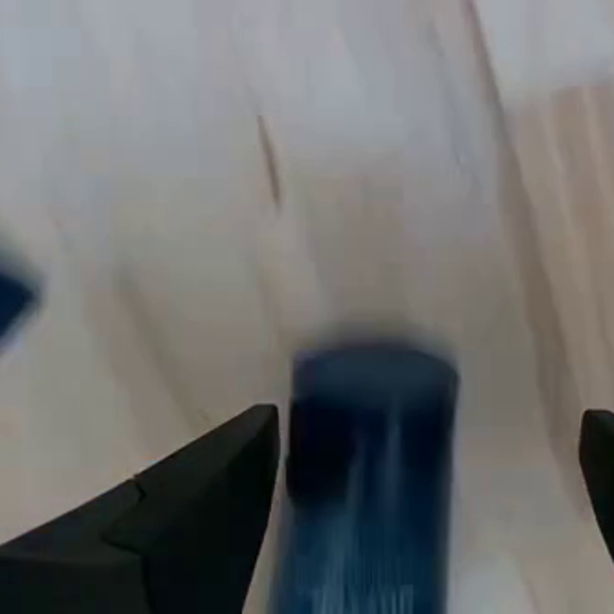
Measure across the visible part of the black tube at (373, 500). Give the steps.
Real size ≈ 3.0 cm
Opposite edges: (288, 496), (449, 505)
Size in the image = sqrt((449 - 288)^2 + (505 - 496)^2) = 161 px
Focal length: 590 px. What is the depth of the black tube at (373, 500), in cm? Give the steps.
Distance from the camera = focal length * real size / size in the image = 590 * 3.0 / 161 = 11.0 cm
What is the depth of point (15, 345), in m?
0.108
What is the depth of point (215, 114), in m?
0.104
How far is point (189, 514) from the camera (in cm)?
6.9
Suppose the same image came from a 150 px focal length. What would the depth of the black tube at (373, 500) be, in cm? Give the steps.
Distance from the camera = focal length * real size / size in the image = 150 * 3.0 / 161 = 2.8 cm
